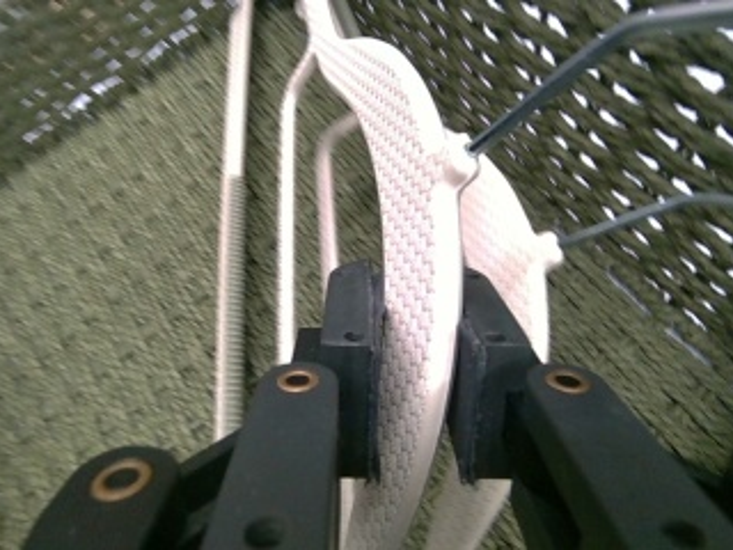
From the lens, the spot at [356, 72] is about 11.7 centimetres away.
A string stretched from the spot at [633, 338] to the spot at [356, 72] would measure 13.6 centimetres.
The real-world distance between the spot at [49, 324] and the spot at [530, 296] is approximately 21.0 centimetres.
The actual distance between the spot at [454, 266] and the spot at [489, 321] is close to 1.1 centimetres.
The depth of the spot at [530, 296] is 10.2 centimetres.
